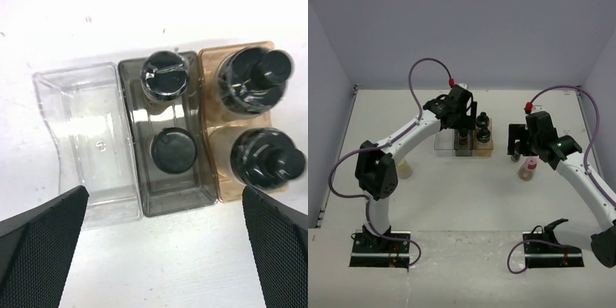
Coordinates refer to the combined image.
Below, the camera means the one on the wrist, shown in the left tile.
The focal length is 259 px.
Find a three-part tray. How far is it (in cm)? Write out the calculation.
Pixel: (86, 136)
Edge pixels: (56, 151), (269, 119)
Size in pixels = sqrt((269 - 56)^2 + (151 - 119)^2) = 215 px
Actual size: about 25.6 cm
Distance from the camera = focal length * actual size / size in pixels = 259 * 25.6 / 215 = 30.8 cm
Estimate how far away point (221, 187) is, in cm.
27.4
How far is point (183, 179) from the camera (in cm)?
33.3
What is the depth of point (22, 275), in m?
0.086
